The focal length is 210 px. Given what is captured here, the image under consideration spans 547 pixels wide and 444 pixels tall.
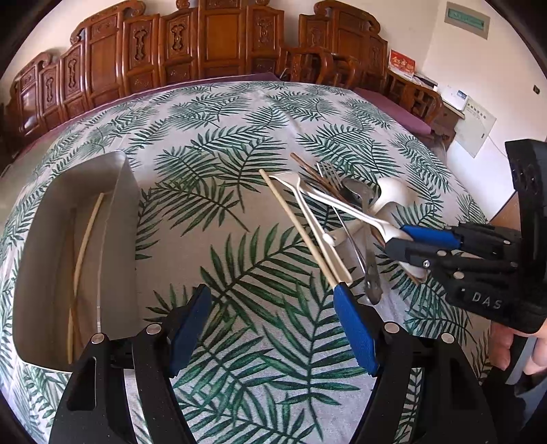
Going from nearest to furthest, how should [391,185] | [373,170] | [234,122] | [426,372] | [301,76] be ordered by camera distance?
[426,372] → [391,185] → [373,170] → [234,122] → [301,76]

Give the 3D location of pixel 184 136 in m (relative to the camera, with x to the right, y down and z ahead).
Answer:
(-0.136, -0.148, 0.280)

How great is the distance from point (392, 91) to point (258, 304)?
1.623 m

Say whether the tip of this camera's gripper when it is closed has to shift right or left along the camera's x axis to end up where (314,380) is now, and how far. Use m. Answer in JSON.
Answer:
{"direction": "right", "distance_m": 0.029}

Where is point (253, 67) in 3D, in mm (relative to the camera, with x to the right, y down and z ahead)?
(-110, -937, 918)

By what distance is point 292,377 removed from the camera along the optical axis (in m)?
0.120

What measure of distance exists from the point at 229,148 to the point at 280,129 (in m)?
0.101

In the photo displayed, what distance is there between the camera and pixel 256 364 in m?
0.125

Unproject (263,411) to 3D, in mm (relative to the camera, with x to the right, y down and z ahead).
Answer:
(-7, 121, 104)

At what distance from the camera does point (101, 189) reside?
18.9 centimetres

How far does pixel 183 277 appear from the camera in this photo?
156mm

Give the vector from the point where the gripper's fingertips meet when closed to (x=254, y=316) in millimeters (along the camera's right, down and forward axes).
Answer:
(-13, 27, 15)

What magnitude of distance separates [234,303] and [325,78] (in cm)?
80.5

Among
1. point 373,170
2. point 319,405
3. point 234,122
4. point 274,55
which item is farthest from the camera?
point 274,55

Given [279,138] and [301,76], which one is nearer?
[279,138]

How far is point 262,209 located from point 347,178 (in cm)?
12.2

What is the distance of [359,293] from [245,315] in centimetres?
9.6

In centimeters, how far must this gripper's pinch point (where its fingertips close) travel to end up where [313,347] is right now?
5.7

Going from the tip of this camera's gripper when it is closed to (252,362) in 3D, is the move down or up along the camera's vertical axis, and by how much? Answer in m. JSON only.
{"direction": "down", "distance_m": 0.055}

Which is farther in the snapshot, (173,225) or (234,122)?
(234,122)

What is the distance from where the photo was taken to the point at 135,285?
0.470 feet

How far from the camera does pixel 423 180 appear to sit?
0.947 ft

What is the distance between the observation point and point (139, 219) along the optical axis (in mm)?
184

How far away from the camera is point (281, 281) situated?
164mm

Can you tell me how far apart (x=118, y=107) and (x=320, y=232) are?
2.000 feet

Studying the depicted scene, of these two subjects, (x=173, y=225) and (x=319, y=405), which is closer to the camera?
(x=319, y=405)

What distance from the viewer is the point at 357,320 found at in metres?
0.083
